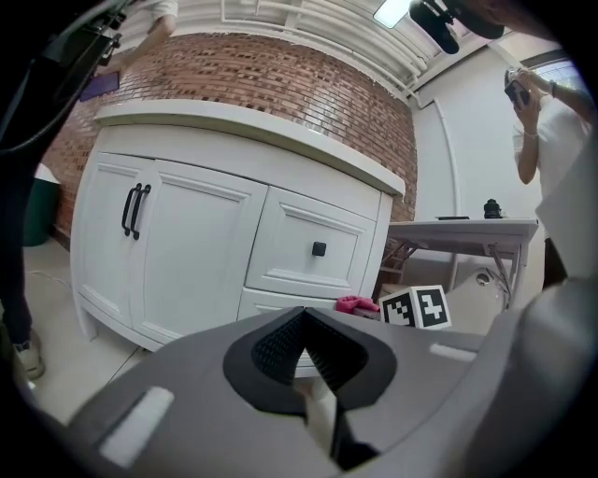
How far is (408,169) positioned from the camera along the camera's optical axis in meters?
1.039

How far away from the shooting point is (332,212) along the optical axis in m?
0.326

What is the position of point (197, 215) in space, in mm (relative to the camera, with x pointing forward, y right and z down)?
(257, -216, -47)

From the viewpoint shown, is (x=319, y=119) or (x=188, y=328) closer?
(x=188, y=328)

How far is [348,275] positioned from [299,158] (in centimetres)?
31.7

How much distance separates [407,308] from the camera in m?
0.152

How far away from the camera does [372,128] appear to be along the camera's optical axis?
923 mm

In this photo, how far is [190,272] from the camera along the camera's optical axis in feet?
0.831

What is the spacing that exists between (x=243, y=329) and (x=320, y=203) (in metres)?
0.292

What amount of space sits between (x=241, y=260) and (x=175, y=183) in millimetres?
230

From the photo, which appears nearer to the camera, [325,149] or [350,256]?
[325,149]

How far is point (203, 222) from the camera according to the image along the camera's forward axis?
0.855ft

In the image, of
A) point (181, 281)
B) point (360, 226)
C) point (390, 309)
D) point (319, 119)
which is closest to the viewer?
point (390, 309)

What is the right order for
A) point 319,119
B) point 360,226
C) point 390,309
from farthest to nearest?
point 319,119 > point 360,226 > point 390,309

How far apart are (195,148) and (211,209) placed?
6.03 inches

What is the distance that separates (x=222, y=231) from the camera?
27.1cm

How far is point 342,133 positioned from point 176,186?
1045 millimetres

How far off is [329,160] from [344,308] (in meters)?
0.353

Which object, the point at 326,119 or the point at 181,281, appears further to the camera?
the point at 326,119

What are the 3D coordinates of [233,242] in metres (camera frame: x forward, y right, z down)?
(0.277, -0.140, 0.010)

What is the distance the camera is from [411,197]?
104.7cm

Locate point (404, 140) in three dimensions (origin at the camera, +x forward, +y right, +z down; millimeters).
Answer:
(1035, 1016, -955)

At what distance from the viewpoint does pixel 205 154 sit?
252 mm
